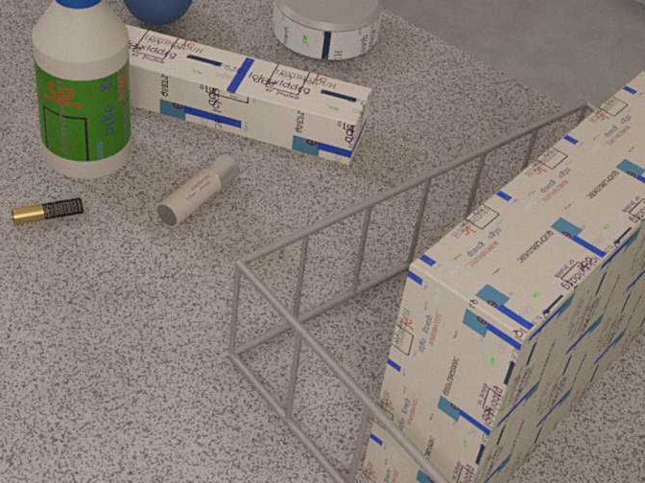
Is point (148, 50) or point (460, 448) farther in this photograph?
point (148, 50)

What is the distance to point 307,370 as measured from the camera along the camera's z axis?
25.34 inches

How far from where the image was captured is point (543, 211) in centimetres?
51.4

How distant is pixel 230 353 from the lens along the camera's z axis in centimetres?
63.8

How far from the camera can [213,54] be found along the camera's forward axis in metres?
0.791

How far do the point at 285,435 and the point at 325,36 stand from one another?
0.351m

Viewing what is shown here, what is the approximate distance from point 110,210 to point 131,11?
0.207 meters

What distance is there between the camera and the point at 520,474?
1.995ft

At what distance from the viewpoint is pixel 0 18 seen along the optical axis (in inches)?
33.82

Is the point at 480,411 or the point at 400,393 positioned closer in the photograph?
the point at 480,411

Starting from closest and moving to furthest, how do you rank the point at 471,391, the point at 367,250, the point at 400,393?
1. the point at 471,391
2. the point at 400,393
3. the point at 367,250

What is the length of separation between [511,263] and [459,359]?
48 millimetres

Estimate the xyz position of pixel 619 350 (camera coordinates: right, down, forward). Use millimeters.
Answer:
(176, 65, 665)

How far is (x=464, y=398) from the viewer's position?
0.504m

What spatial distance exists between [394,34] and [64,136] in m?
0.307

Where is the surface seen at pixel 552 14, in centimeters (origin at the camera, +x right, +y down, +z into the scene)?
(46.5, -46.0, 226.7)

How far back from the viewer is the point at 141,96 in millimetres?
790
